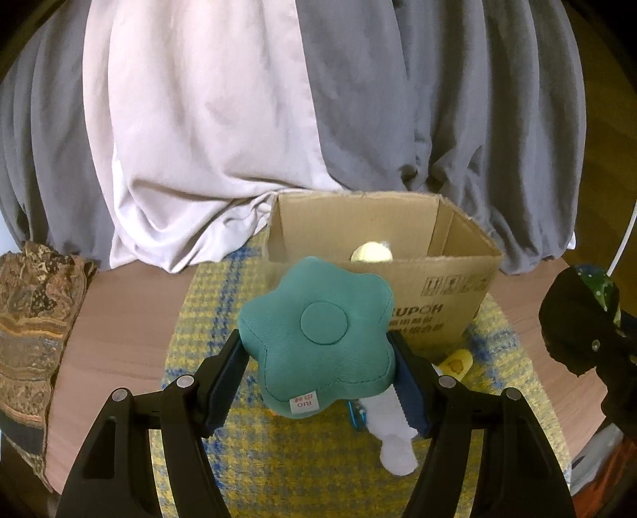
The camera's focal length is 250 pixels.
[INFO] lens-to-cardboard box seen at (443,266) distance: 19 cm
